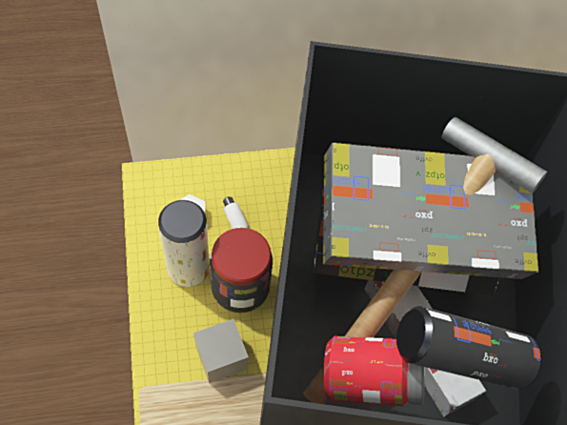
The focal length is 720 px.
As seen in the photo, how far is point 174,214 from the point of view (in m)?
0.780

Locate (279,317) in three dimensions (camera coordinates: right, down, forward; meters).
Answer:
(-0.003, 0.094, 0.640)

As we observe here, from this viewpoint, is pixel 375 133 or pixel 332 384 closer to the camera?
pixel 332 384

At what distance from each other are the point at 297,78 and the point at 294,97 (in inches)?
1.96

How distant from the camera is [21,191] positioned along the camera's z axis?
5.766 ft

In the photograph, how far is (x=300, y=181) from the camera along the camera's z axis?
96.1 centimetres

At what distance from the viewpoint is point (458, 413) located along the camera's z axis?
829mm

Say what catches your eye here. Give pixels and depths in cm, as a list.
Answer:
- box (423, 214): 73.7 cm
- cube (221, 351): 79.8 cm
- can (185, 242): 77.0 cm

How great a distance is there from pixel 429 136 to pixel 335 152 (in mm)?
223

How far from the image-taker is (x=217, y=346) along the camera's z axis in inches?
31.52

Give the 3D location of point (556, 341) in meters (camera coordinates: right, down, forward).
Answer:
(0.284, 0.135, 0.759)

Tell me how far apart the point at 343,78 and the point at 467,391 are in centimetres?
37.9

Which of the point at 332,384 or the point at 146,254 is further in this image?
the point at 146,254

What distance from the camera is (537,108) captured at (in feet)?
2.771

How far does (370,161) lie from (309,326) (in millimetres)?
233

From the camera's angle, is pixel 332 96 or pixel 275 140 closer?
pixel 332 96

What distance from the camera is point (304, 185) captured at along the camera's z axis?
3.146ft

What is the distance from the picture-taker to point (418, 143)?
0.933 metres
